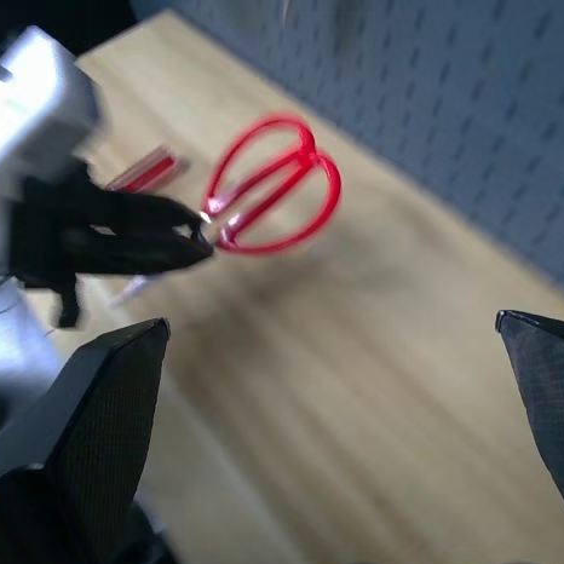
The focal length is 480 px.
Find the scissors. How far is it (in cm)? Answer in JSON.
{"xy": [304, 157], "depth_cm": 27.4}
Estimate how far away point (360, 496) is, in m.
0.28
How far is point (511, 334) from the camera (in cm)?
10.2
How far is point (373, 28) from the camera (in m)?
0.31
